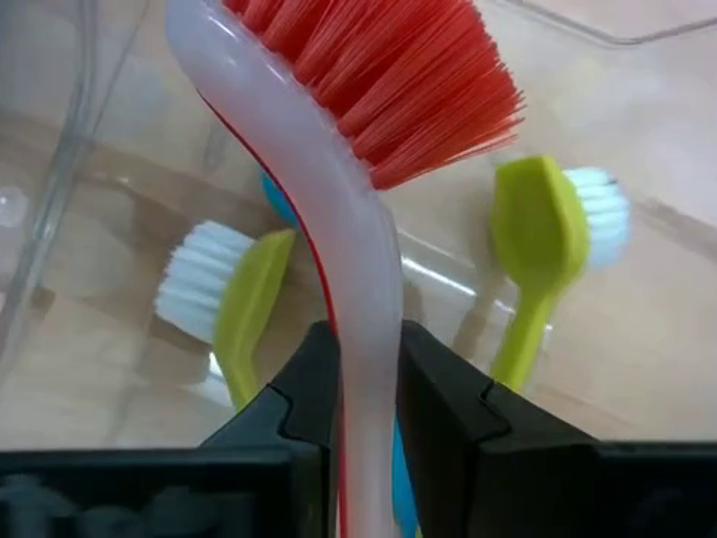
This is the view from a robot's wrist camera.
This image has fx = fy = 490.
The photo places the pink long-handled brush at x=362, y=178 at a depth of ten centimetres.
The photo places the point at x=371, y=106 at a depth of ten centimetres.
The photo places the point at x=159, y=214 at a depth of seventeen centimetres.
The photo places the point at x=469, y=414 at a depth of seven centimetres.
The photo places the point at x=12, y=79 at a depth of sixteen centimetres.
